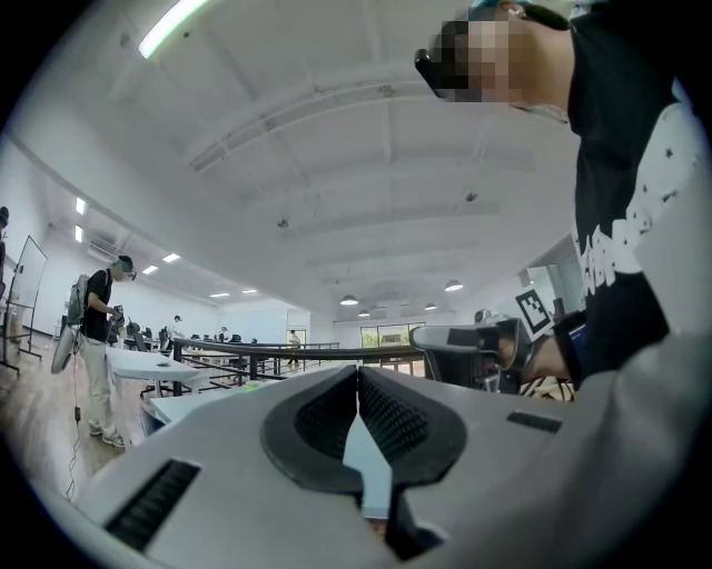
**Question:** Give me the range from the camera to the surface at 490,168.
[1] 11.7 ft
[2] 18.7 ft
[3] 7.4 ft
**Answer:** [3] 7.4 ft

**Question:** how far apart the surface at 471,283 and the surface at 490,168
[1] 1.3 ft
[2] 13.6 ft
[3] 2.8 ft
[4] 6.2 ft
**Answer:** [2] 13.6 ft

**Question:** How far is the surface at 482,328 from where the picture was taken?
[1] 0.3 ft
[2] 0.6 ft
**Answer:** [2] 0.6 ft

**Question:** Tell me the depth offset from the surface at 442,177 to the surface at 287,207.
[1] 1.2 ft
[2] 1.9 ft
**Answer:** [2] 1.9 ft

**Question:** The surface at 471,283 — depth?
[1] 17.7 ft
[2] 4.8 ft
[3] 2.5 ft
[4] 9.2 ft
**Answer:** [1] 17.7 ft

**Question:** Could you figure out which of the surface at 276,333 and the surface at 348,196 is farther away?
[1] the surface at 348,196
[2] the surface at 276,333
**Answer:** [2] the surface at 276,333

